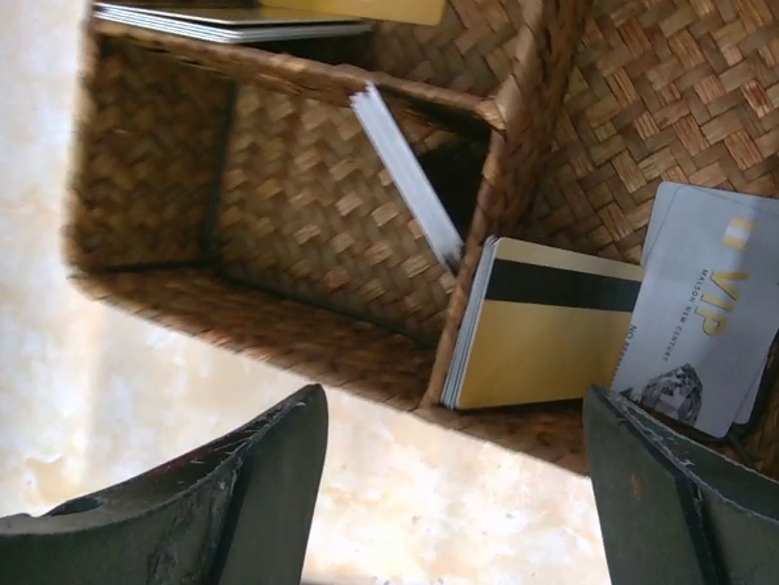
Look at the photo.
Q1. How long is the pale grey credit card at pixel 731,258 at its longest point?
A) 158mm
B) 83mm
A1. B)

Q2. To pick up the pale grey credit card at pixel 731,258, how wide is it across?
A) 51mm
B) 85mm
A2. A)

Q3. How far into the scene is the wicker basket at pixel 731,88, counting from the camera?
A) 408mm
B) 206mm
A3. B)

